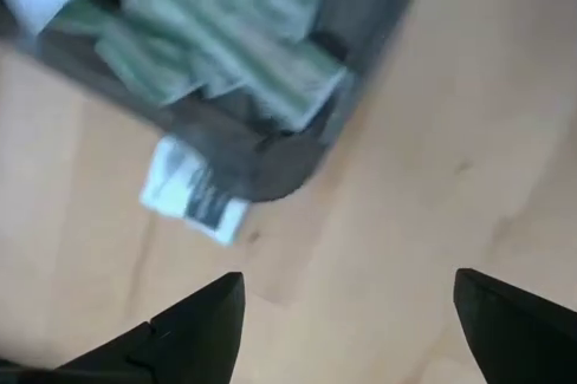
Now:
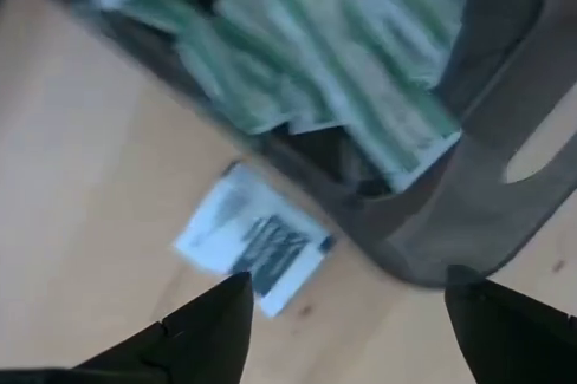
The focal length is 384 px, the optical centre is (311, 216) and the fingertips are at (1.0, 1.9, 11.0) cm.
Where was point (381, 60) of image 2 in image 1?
[257, 25]
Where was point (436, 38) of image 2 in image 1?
out of view
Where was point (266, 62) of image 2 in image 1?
[177, 42]
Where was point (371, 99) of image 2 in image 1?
[261, 58]
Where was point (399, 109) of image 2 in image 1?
[284, 61]
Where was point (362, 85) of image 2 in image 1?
[249, 48]
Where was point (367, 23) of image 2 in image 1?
out of view
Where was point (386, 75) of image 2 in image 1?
[265, 36]
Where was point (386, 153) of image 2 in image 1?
[281, 100]
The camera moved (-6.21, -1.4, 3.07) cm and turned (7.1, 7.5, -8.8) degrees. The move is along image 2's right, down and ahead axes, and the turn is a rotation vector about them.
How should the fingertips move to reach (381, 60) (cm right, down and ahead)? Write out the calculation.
Same point in image 1: (257, 25)
Lens distortion: small
With the camera's turn undone = (257, 25) rotated by (-7.1, -7.5, 8.8) degrees = (235, 68)
Parallax in x = 235 - 381 = -146 px
Pixels from centre = 235 - 311 = -76 px
Depth = (focal length * move right - pixels from centre * move ahead) / parallax = (384 * (-6.21) - (-76) * 3.07) / (-146) = (-2384.64 - (-233.32)) / (-146) = -2151.32 / (-146) = 14.7 cm
Right of the camera = (x - centre x) * depth / focal length = (381 - 311) * 14.7 / 384 = 2.7 cm
Down from the camera = (y - centre y) * depth / focal length = (60 - 216) * 14.7 / 384 = -6.0 cm
From the fingertips = (right, down, depth) - fingertips = (2.7, -6.0, 14.7) - (1.0, 1.9, 11.0) = (1.7, -7.9, 3.7) cm
Between the fingers? no
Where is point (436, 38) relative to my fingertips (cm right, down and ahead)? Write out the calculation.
Same point in image 1: out of view, so can't triangulate
Depth by eye: about 15.1 cm
Right of the camera = (x - centre x) * depth / focal length = (436 - 311) * 15.1 / 384 = 4.9 cm
Down from the camera = (y - centre y) * depth / focal length = (38 - 216) * 15.1 / 384 = -7.0 cm
From the fingertips = (right, down, depth) - fingertips = (4.9, -7.0, 15.1) - (1.0, 1.9, 11.0) = (3.9, -8.9, 4.1) cm
Between the fingers? no
